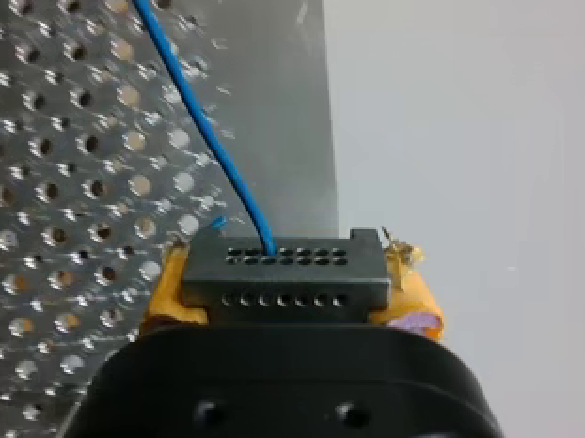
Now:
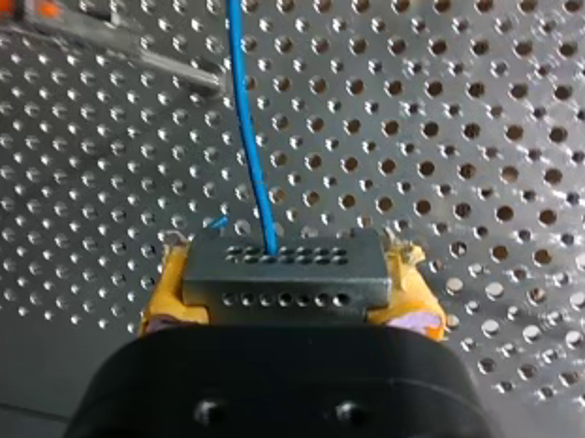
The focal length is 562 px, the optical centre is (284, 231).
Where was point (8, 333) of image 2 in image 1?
out of view
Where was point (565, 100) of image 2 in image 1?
out of view
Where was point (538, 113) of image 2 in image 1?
out of view
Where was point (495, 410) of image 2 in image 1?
out of view
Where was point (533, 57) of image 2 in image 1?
out of view
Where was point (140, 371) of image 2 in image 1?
on the gripper
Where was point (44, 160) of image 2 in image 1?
out of view
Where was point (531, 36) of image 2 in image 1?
out of view
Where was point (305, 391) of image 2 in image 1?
on the gripper
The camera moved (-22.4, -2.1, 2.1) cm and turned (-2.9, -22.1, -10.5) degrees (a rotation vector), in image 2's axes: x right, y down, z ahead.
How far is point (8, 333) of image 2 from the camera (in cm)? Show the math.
Match in image 1: out of view, so can't triangulate
Depth ~ 38.0 cm
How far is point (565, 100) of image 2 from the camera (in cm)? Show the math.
Match in image 1: out of view, so can't triangulate
Depth ~ 27.0 cm
